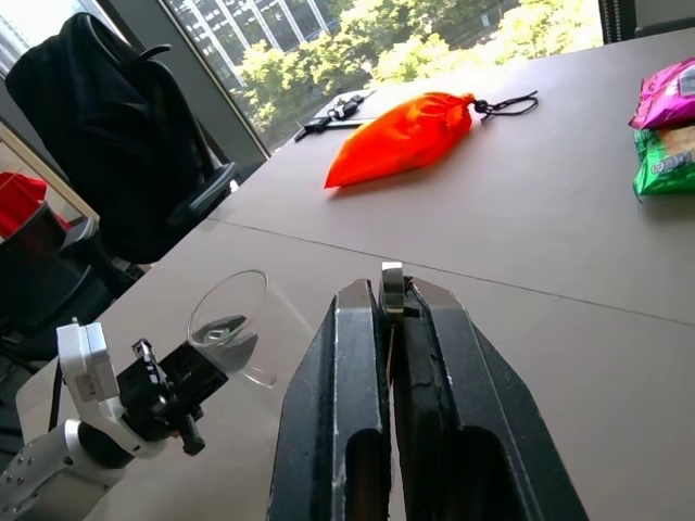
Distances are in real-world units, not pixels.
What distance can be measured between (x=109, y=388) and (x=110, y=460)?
0.193ft

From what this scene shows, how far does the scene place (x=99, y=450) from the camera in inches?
11.03

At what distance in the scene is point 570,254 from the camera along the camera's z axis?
12.46 inches

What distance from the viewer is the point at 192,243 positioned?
0.782 meters

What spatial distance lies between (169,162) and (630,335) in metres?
0.868

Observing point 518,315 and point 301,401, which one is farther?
point 518,315

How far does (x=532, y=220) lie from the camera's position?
357 millimetres

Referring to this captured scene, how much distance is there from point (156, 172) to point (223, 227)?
10.61 inches

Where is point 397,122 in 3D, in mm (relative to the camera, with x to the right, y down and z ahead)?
(64, -166, 492)

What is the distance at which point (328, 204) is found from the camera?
563mm

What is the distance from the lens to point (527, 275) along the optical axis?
1.055ft

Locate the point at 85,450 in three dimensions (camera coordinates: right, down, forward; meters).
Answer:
(-0.165, 0.118, 0.277)

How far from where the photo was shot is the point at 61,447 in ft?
0.897

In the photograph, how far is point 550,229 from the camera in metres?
0.341

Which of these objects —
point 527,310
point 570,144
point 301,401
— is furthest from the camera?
point 570,144

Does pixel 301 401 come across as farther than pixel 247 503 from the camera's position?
No

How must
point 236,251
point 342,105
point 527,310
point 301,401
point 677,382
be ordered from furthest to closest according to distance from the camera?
point 342,105, point 236,251, point 527,310, point 677,382, point 301,401

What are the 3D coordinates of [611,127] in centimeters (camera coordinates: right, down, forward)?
(24.5, -12.8, 38.8)

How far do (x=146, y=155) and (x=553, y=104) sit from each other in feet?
2.493

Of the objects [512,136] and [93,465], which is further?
[512,136]

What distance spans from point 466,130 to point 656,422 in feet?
1.207

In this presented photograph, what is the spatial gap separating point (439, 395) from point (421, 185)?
438 millimetres

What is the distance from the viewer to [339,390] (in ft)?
0.202
